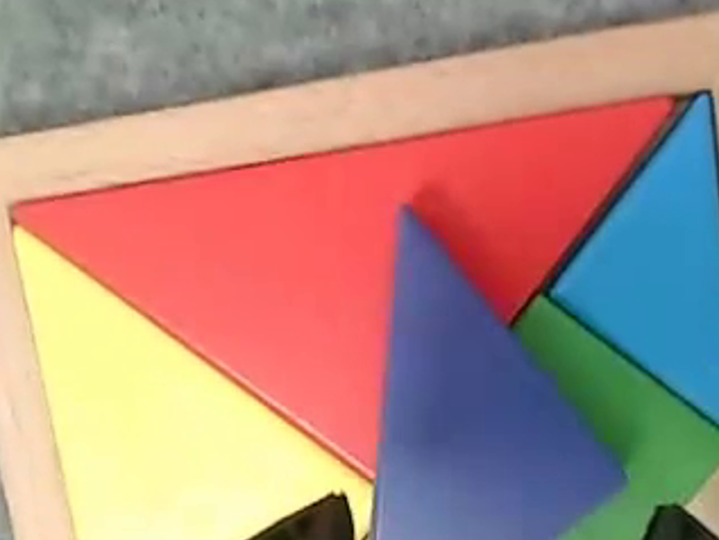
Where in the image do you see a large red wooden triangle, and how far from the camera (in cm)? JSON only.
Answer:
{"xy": [302, 259], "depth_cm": 15.5}

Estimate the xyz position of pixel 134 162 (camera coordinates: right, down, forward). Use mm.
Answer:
(-34, -16, 158)

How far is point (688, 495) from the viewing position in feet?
0.493

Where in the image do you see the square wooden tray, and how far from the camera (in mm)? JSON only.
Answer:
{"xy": [370, 107], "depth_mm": 151}

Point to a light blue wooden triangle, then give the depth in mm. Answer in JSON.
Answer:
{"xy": [663, 291], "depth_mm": 148}

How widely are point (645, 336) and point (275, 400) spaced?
0.056 metres

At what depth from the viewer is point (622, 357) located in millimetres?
150

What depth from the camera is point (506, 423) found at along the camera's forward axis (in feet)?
0.485

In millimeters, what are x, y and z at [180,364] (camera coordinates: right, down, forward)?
(-28, 15, 160)

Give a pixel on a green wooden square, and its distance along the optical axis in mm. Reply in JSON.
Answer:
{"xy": [636, 470], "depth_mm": 151}

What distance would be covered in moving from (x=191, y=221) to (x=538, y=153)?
2.07 inches

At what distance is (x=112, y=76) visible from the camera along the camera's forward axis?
0.538ft

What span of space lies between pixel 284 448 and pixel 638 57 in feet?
0.253

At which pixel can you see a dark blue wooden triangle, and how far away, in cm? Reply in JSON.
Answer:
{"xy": [470, 441], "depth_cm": 14.7}

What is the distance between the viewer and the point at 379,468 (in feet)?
0.483

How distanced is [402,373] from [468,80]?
0.043 meters

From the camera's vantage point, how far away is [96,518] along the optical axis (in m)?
0.165

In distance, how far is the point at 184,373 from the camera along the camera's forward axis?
0.525ft

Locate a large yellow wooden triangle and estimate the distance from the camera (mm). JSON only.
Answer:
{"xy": [153, 441], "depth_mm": 162}

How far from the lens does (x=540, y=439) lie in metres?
0.148
